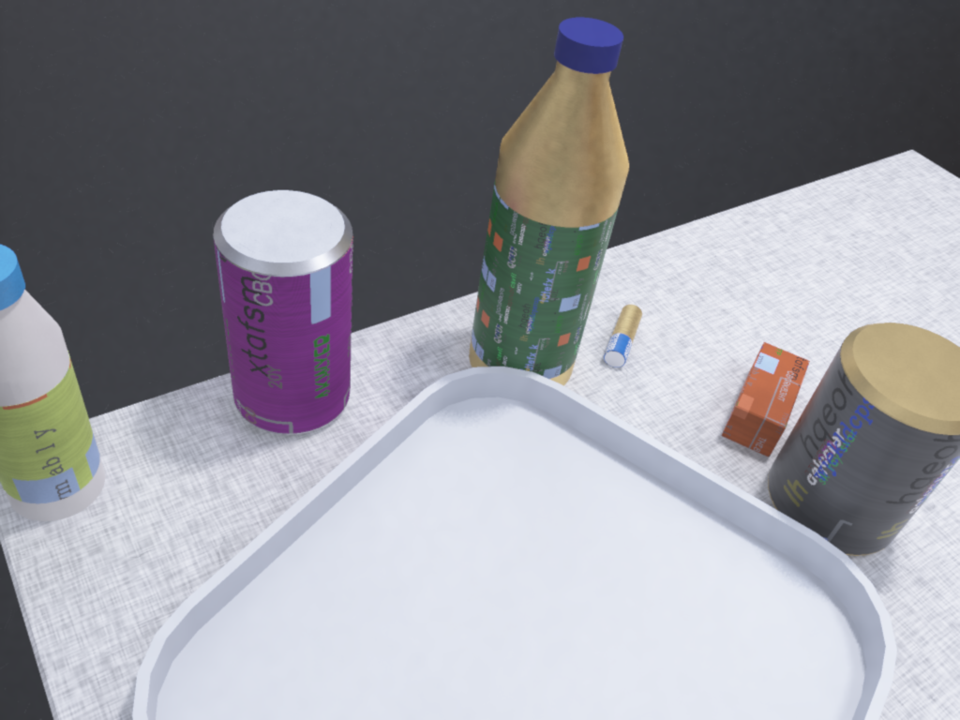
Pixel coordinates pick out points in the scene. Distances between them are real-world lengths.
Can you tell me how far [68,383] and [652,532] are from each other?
0.973 ft

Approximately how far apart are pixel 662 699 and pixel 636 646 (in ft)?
0.09

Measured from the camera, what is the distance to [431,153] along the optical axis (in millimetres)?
2469

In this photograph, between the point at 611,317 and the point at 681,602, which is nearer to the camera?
the point at 681,602

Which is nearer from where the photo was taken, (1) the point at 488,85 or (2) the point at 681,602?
(2) the point at 681,602

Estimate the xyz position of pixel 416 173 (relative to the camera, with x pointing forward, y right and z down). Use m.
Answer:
(2.384, -0.176, -0.518)

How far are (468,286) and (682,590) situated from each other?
1665 mm

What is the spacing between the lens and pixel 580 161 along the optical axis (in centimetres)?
41.1

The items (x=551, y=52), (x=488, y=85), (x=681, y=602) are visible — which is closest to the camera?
(x=681, y=602)

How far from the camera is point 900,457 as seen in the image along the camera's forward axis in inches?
15.88

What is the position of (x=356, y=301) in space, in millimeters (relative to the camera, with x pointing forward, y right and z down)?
(1982, -285, -136)

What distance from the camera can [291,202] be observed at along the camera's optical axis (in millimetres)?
426

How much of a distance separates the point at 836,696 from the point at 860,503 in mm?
93

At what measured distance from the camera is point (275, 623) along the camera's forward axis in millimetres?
395

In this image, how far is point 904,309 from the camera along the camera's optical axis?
2.057 feet

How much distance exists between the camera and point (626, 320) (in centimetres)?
56.0

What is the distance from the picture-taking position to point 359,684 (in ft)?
1.25

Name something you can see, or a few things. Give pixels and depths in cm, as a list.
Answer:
- battery [622, 336]: 54.8 cm
